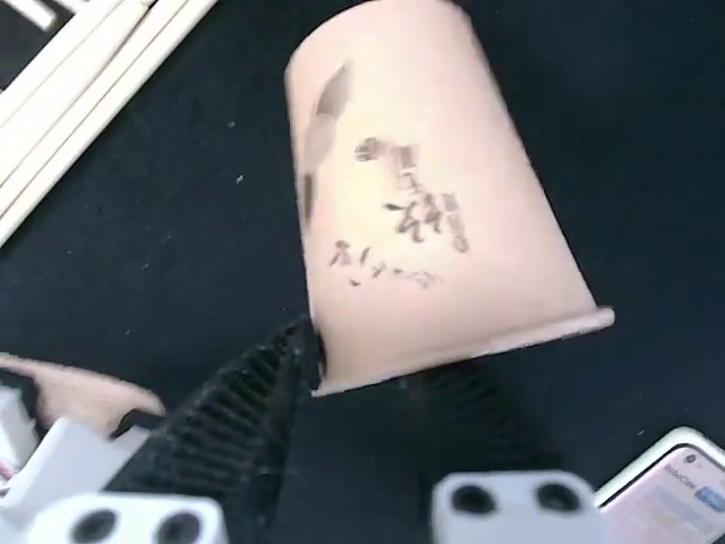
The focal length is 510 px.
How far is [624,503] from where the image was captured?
0.246 m

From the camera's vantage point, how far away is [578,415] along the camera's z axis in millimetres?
228

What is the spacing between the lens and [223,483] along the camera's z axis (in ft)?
0.283

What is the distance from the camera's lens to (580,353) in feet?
0.705

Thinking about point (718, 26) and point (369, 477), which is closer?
point (718, 26)

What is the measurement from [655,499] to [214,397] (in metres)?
0.238

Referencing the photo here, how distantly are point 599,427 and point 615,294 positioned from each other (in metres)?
0.067

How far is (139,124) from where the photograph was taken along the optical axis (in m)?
0.171

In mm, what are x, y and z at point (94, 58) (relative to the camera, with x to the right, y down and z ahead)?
(-80, -63, 159)

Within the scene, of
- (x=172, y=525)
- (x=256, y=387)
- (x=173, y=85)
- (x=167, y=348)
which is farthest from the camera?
(x=167, y=348)

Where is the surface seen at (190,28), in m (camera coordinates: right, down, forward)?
(-0.050, -0.072, 0.158)

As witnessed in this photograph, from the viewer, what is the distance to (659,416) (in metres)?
0.229

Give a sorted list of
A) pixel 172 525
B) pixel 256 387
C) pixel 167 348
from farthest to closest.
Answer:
pixel 167 348, pixel 256 387, pixel 172 525

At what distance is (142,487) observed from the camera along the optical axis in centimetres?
8.4

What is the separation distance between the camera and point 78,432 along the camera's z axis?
0.172 meters

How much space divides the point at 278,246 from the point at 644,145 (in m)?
0.135

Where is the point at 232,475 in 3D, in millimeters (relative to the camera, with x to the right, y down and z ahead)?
(-21, 36, 88)

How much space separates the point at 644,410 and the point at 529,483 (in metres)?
0.182

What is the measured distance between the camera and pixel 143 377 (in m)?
0.211

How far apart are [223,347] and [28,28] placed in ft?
0.411

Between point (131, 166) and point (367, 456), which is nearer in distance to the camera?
point (131, 166)

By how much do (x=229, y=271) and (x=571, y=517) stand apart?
14.7 cm
